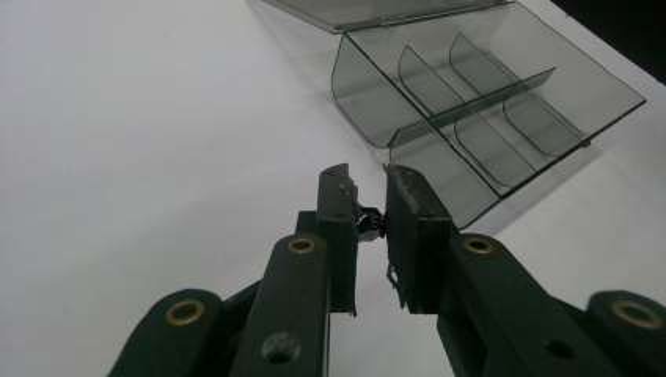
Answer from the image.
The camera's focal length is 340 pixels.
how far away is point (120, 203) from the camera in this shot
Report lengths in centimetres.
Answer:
15.1 cm
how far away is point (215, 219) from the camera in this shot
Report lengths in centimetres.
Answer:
15.8 cm
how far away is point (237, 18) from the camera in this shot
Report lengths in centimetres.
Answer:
24.7 cm
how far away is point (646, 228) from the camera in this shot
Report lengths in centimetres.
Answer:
22.7 cm
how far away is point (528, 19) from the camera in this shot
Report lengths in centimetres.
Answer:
26.8 cm
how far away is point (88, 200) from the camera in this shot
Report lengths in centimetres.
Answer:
14.9 cm
